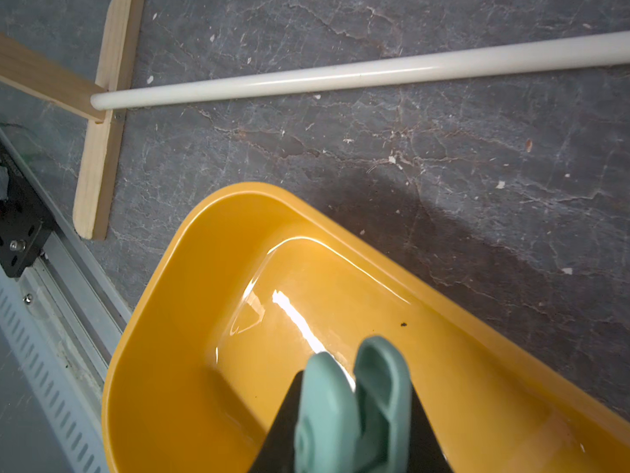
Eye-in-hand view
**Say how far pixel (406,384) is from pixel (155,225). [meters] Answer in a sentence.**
The distance of pixel (406,384) from pixel (155,225) is about 0.249 meters.

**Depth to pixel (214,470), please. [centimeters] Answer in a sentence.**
Looking through the camera, pixel (214,470) is about 16.2 centimeters away.

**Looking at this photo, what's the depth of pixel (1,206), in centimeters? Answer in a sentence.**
The camera sees pixel (1,206) at a depth of 32.9 centimeters.

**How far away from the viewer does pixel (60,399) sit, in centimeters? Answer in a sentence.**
In this image, the depth of pixel (60,399) is roughly 28.6 centimeters.

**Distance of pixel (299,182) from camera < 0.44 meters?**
yep

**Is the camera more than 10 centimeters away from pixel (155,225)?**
yep

